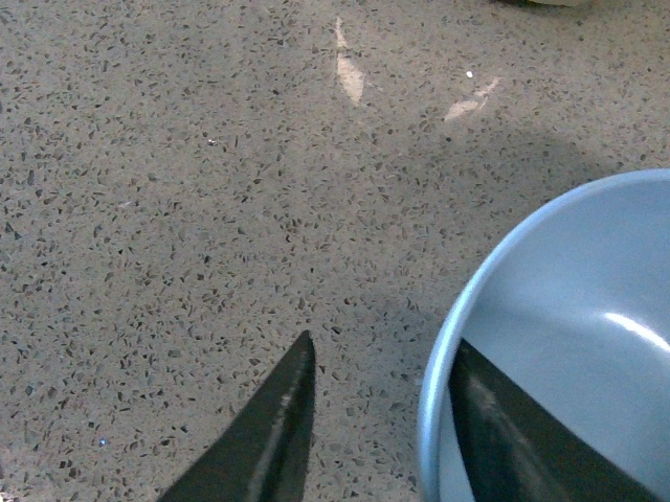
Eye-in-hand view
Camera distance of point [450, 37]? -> 0.174 m.
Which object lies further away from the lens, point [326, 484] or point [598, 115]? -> Point [598, 115].
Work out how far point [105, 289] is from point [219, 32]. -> 0.109 m.
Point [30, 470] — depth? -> 0.119 m.
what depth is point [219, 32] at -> 0.166 m.
